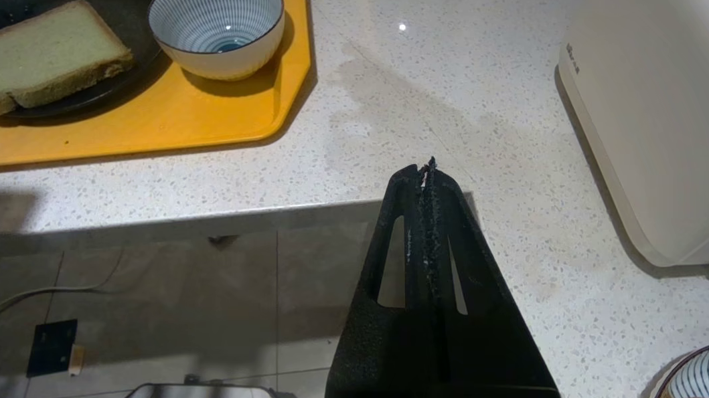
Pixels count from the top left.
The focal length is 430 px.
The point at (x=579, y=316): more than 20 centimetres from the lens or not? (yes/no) Yes.
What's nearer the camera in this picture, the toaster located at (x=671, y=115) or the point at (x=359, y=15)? The toaster located at (x=671, y=115), it seems.
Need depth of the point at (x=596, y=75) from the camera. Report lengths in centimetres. The camera is 33.7 centimetres from the point at (x=596, y=75).
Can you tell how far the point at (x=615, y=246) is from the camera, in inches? I'd say 13.0 inches.
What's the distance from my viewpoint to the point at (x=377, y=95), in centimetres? Depth: 41.7 centimetres.
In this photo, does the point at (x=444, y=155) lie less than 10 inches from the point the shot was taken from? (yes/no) No.
